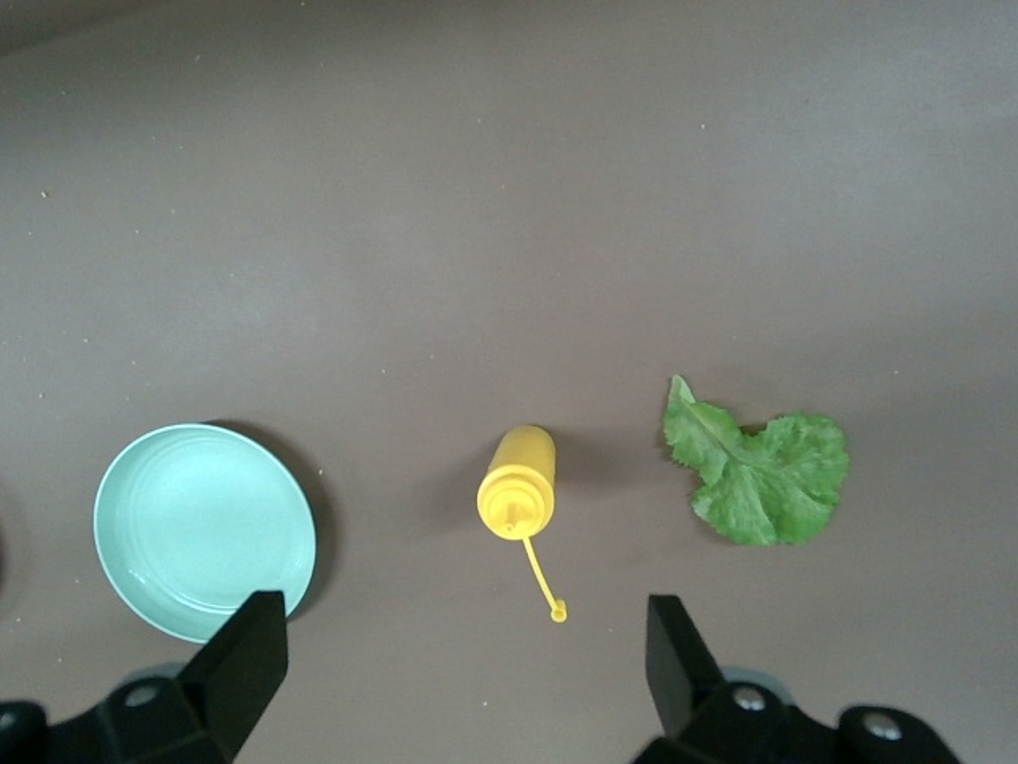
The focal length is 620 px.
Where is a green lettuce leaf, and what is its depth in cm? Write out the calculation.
Location: (772, 481)
Opposite edges: (673, 449), (839, 495)
Span in pixels = √((839 − 673)² + (495 − 449)²) = 172 px
True span ≈ 13.9 cm
Distance from the camera = focal length × true span / span in pixels = 620 × 13.9 / 172 = 50.1 cm
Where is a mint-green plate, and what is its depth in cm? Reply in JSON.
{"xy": [202, 518], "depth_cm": 54.4}
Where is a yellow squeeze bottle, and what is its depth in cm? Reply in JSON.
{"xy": [517, 486], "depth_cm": 36.8}
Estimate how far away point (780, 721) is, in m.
0.10
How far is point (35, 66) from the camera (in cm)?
50.6
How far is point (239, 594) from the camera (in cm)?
55.3
